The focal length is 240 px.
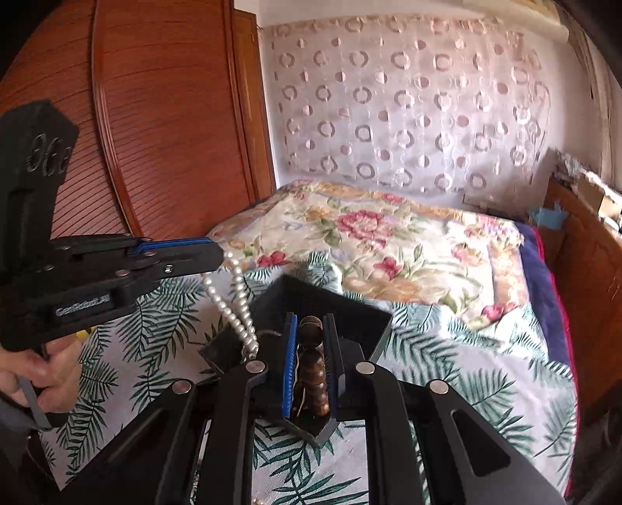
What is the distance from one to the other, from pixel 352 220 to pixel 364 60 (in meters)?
1.370

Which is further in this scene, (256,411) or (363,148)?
(363,148)

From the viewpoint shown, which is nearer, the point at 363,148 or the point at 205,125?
the point at 205,125

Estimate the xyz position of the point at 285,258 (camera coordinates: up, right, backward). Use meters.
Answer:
(0.014, -0.085, -0.844)

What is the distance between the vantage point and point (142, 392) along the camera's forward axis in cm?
19.8

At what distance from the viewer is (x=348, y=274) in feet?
2.468

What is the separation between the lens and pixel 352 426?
0.172 meters

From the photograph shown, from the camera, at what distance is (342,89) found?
150.9 cm

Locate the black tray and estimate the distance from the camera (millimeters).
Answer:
(342, 310), 228 millimeters

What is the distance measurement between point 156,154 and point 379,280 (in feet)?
3.082

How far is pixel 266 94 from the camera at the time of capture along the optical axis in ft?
5.832

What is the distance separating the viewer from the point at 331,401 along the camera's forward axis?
0.071 m

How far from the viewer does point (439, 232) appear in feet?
3.031

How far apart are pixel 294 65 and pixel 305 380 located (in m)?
2.220

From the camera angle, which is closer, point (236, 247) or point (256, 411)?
point (256, 411)

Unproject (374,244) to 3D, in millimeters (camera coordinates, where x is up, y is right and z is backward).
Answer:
(64, 243, -880)

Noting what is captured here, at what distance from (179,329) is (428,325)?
0.528 metres

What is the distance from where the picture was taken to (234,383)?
68mm
